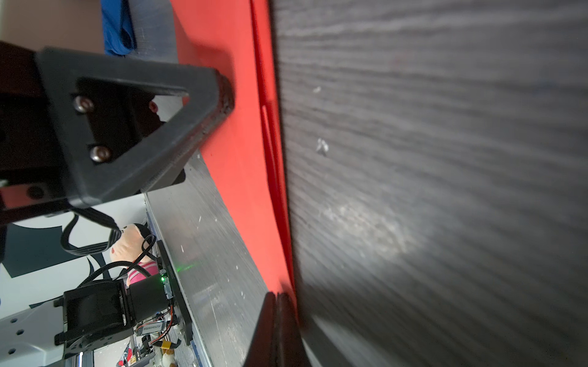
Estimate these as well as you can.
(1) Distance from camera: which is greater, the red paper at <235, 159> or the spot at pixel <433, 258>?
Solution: When the red paper at <235, 159> and the spot at pixel <433, 258> are compared by camera distance, the farther is the red paper at <235, 159>.
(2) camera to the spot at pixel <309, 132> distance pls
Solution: From the lens, the spot at pixel <309, 132> is about 6.5 centimetres away.
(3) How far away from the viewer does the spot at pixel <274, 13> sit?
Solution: The spot at pixel <274, 13> sits 6.5 centimetres from the camera.
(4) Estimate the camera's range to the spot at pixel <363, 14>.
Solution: The spot at pixel <363, 14> lies at roughly 4.6 centimetres from the camera.
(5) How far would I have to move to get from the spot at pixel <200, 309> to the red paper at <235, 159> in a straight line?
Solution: The actual distance between the spot at pixel <200, 309> and the red paper at <235, 159> is close to 23.6 centimetres.
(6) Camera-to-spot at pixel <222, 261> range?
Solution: The spot at pixel <222, 261> sits 15.7 centimetres from the camera.
